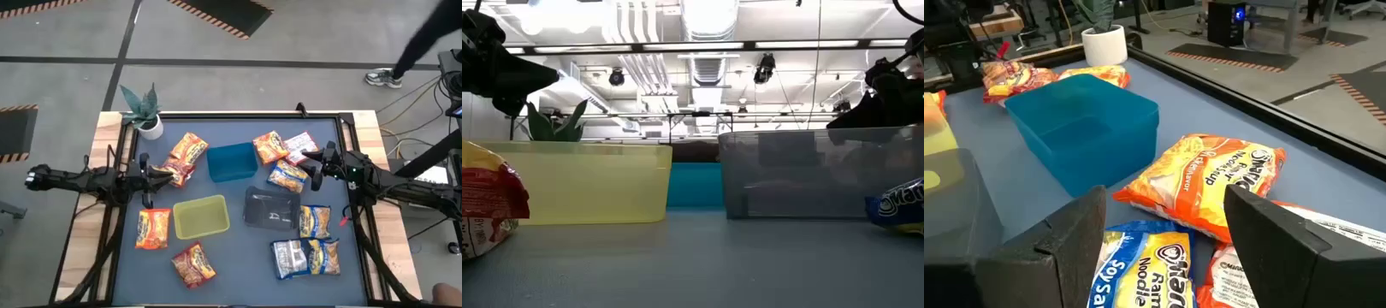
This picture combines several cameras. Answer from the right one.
- For the blue-and-yellow packet at (1147, 265), give the up-or-down offset from the gripper's boresight in the wrist image.
- 3.6 inches down
- Align with the orange packet at (1206, 179): left or right?
- right
- Along the approach direction, how far is the blue-and-yellow packet at (1147, 265) past the fingertips?
- 2.5 inches
- From the jaws, how far left or right is the blue-and-yellow packet at (1147, 265)?
- 0.4 inches left
- how far do I still have to push forward to be even with the orange packet at (1206, 179)
- 4.8 inches
